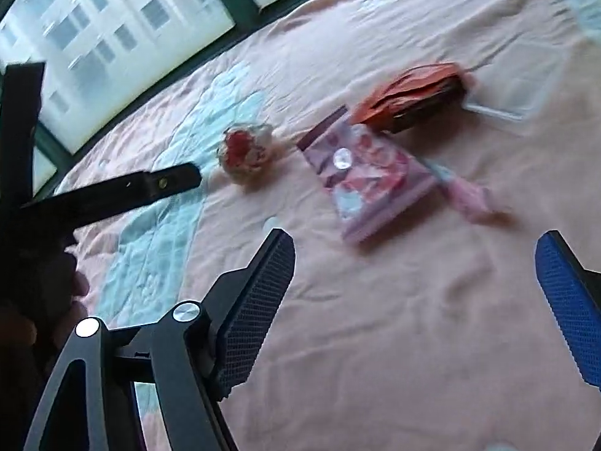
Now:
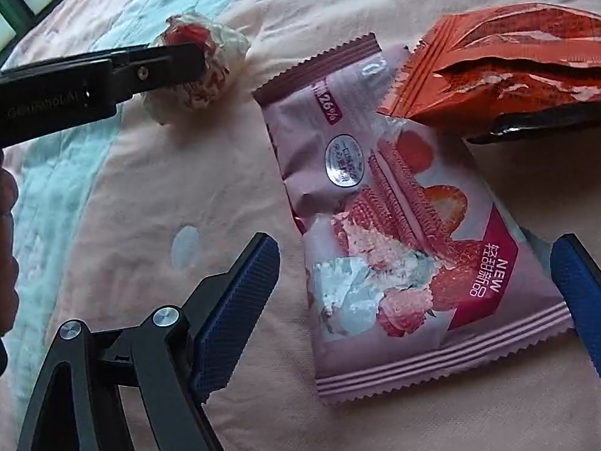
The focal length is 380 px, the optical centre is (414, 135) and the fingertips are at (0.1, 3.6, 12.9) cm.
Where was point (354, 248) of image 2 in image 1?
[352, 188]
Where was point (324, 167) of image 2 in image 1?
[334, 164]
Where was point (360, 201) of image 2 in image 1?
[351, 170]
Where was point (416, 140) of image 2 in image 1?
[367, 136]
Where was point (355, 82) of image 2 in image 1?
[340, 125]
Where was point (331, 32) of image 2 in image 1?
[324, 111]
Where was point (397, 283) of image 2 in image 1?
[368, 190]
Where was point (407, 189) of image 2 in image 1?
[367, 157]
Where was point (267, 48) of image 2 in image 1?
[291, 128]
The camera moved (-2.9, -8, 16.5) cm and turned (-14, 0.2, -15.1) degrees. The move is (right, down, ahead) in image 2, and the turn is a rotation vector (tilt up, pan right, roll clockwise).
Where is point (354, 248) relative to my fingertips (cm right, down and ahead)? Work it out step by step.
In image 1: (352, 188)
Lens distortion: small
Without the rotation = (352, 188) rotated by (14, -0.2, 15.1) degrees = (351, 77)
Shift in y = 77 - 248 = -171 px
Pixels from centre = 77 - 135 = -58 px
Depth = (focal length * move down - pixels from centre * move ahead) / shift = (380 * (-8) - (-58) * 16.5) / (-171) = (-3040 - (-957)) / (-171) = -2083 / (-171) = 12.2 cm
Right of the camera: about -2.0 cm
Down from the camera: about 3.8 cm
Offset = (right, down, depth) - fingertips = (-2.0, 3.8, 12.2) - (0.1, 3.6, 12.9) = (-2.1, 0.2, -0.7) cm
Between the fingers? maybe
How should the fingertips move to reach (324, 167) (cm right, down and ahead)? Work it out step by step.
In image 1: (334, 164)
Lens distortion: small
Without the rotation = (334, 164) rotated by (14, -0.2, 15.1) degrees = (339, 49)
Shift in y = 49 - 167 = -118 px
Pixels from centre = 49 - 135 = -86 px
Depth = (focal length * move down - pixels from centre * move ahead) / shift = (380 * (-8) - (-86) * 16.5) / (-118) = (-3040 - (-1419)) / (-118) = -1621 / (-118) = 13.7 cm
Right of the camera = (x - centre x) * depth / focal length = (324 - 414) * 13.7 / 380 = -3.2 cm
Down from the camera = (y - centre y) * depth / focal length = (167 - 135) * 13.7 / 380 = 1.2 cm
Offset = (right, down, depth) - fingertips = (-3.2, 1.2, 13.7) - (0.1, 3.6, 12.9) = (-3.3, -2.4, 0.8) cm
Between the fingers? no
